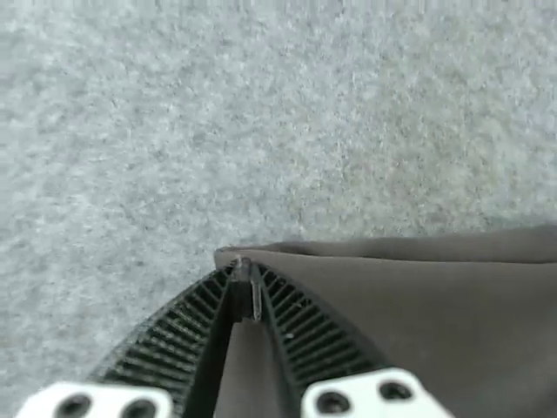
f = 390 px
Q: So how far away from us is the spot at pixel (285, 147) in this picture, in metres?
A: 0.166 metres
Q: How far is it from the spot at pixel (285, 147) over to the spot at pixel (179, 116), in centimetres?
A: 4.5 centimetres
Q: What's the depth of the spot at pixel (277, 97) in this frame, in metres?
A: 0.169 metres
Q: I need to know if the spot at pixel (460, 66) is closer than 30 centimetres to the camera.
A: yes
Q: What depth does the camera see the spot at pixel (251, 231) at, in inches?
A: 6.2 inches
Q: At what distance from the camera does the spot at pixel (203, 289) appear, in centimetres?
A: 11.0 centimetres
